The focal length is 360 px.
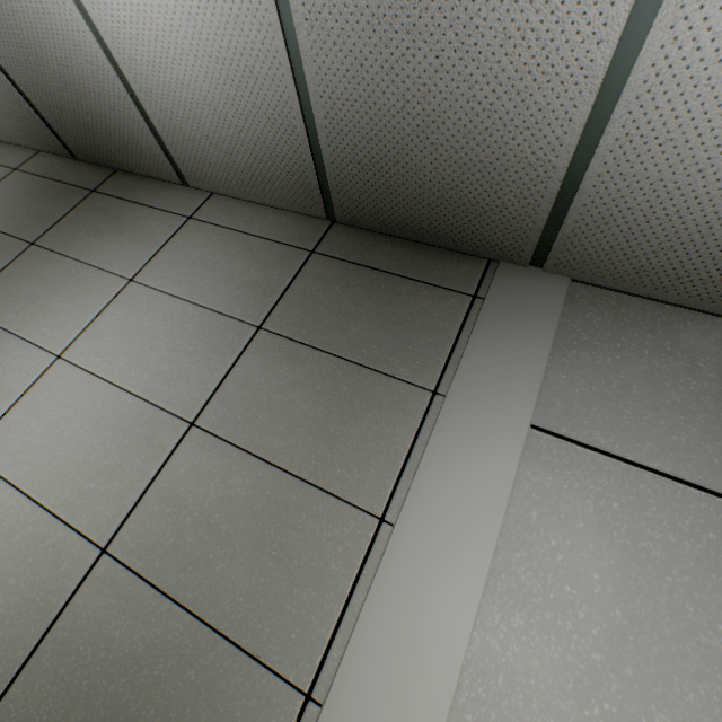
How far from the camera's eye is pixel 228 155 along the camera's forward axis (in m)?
1.80

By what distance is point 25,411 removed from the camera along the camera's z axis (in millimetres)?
1538

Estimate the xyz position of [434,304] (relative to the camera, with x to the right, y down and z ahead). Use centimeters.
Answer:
(32, -25, 156)

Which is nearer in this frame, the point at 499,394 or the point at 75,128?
the point at 499,394

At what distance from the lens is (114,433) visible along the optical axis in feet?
4.71

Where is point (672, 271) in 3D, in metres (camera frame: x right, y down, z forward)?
(1.12, -0.32, 1.30)

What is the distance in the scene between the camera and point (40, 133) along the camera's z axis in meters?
2.40

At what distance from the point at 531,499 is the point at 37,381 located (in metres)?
2.07

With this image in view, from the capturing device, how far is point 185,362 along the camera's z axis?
1562 millimetres

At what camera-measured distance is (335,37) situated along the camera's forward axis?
115 centimetres

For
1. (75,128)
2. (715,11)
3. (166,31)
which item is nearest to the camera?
(715,11)

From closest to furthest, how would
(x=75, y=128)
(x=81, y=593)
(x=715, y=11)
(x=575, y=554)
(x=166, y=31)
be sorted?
(x=715, y=11), (x=575, y=554), (x=81, y=593), (x=166, y=31), (x=75, y=128)

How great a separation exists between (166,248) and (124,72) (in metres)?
0.77

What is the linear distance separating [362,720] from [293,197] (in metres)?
2.01

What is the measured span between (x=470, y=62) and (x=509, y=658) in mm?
1672

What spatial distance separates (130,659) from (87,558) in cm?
36

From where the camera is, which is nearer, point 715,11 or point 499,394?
point 715,11

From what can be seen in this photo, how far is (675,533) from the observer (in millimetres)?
1065

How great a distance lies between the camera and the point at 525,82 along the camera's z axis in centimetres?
103

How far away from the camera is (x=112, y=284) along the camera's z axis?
1.85 meters

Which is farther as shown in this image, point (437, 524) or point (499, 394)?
point (499, 394)

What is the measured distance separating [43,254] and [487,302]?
2410 millimetres

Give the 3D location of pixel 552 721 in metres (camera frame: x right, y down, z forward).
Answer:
(0.48, 0.90, 0.91)
